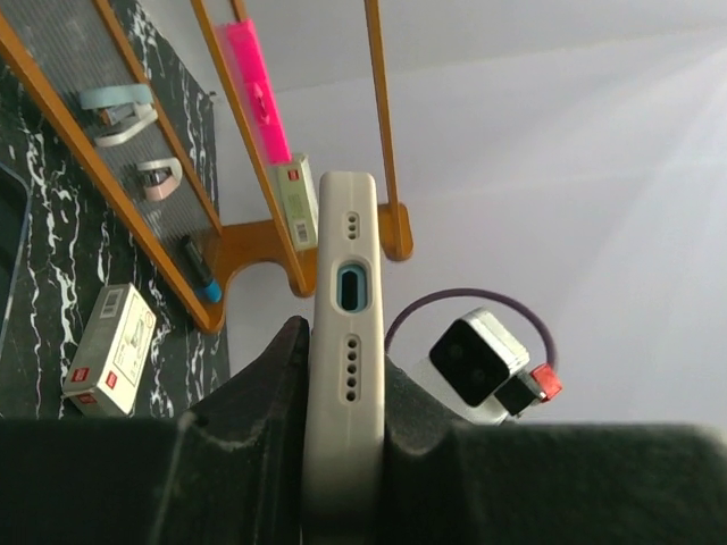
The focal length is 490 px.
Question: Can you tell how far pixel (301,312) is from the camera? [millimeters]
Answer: It's 822 millimeters away.

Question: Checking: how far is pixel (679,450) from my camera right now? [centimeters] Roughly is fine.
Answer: It's roughly 3 centimeters from the lens.

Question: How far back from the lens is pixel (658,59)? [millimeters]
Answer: Roughly 832 millimeters.

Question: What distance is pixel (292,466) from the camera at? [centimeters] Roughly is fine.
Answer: 8 centimeters or so.

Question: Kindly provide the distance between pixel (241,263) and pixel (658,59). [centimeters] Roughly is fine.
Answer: roughly 76 centimeters

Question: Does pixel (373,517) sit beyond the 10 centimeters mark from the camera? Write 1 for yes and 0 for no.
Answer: 0

